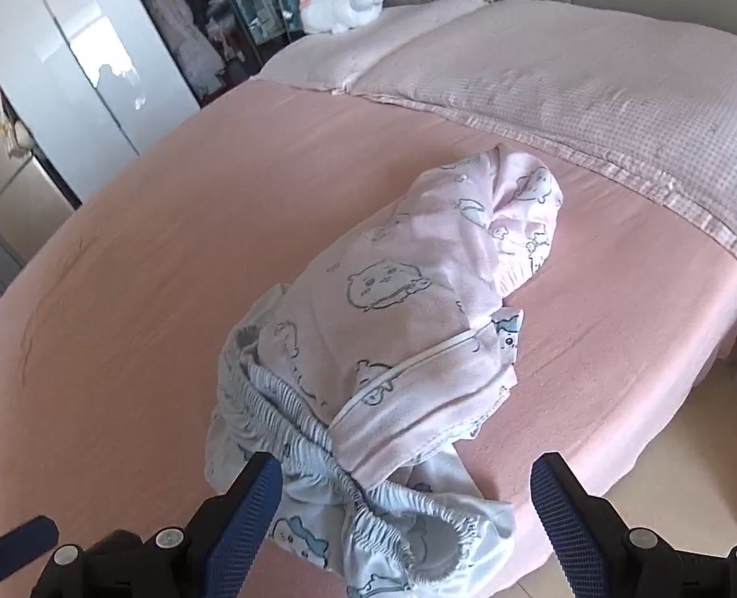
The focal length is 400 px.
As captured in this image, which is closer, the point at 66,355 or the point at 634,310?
the point at 634,310

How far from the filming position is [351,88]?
2.125 ft

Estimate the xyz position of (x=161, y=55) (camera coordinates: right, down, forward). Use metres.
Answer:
(-0.968, -1.147, 1.425)

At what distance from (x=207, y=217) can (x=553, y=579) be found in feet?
2.38

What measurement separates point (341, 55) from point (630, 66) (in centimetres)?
56.6

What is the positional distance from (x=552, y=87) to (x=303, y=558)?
0.47 metres

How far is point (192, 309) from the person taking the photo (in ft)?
1.27

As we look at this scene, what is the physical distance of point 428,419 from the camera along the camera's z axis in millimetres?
153

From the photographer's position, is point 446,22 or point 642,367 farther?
point 446,22

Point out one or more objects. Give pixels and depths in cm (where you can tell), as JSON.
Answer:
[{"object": "white plush toy", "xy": [342, 8]}, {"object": "gathered elastic waistband", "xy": [384, 522], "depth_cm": 16.9}]

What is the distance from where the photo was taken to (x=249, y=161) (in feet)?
1.97

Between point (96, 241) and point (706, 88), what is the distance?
1.00 meters

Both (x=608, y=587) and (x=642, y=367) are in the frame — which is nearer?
(x=608, y=587)

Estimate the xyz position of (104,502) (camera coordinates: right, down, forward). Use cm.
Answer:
(-24.5, 16.9, 27.1)

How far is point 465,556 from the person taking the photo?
5.56 inches

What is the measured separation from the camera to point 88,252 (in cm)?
68.3

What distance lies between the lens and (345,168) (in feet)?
1.51

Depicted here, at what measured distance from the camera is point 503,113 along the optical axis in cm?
39.5
